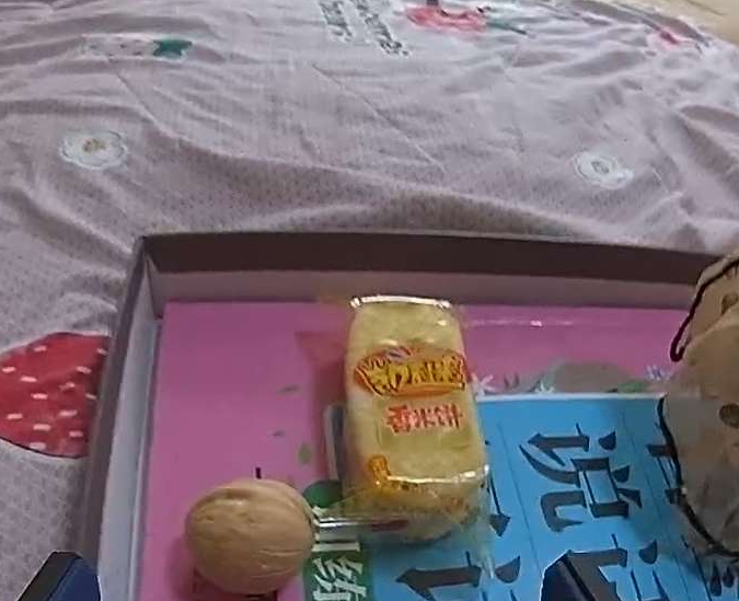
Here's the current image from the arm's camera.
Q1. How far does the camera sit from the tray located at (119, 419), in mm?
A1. Approximately 185 mm

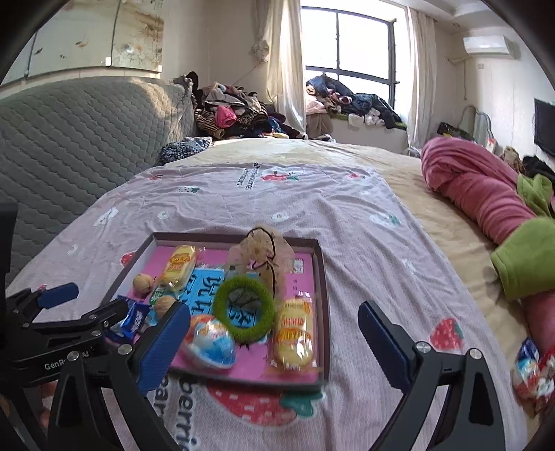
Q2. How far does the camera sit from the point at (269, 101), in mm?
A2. Approximately 2024 mm

